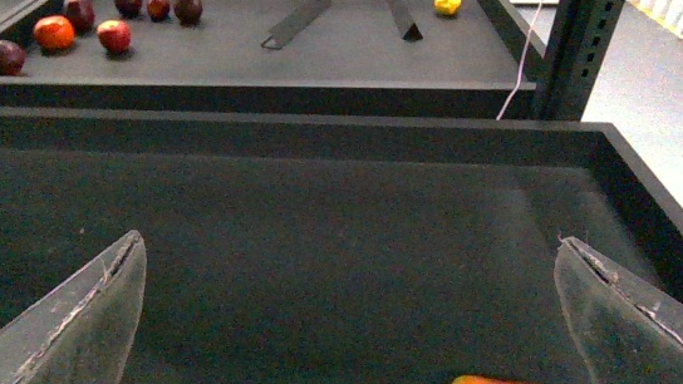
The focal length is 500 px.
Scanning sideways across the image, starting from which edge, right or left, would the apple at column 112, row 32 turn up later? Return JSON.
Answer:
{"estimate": "right"}
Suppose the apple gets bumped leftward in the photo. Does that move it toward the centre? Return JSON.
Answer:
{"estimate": "no"}
